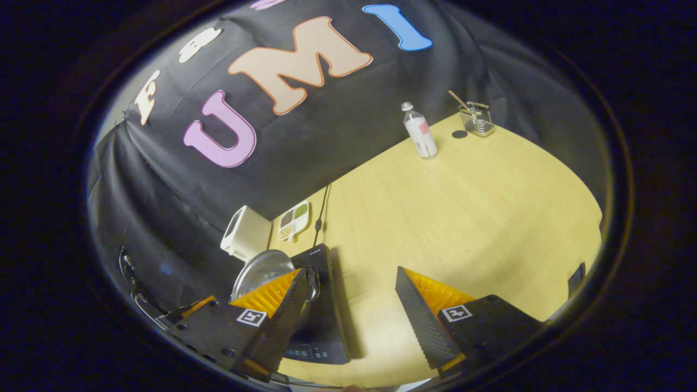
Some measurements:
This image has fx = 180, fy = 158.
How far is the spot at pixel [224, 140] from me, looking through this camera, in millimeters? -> 483 mm
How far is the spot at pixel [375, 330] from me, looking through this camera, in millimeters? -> 240 mm
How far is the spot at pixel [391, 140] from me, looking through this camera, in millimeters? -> 602 mm
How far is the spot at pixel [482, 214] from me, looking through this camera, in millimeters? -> 283 mm
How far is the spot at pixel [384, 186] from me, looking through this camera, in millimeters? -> 514 mm
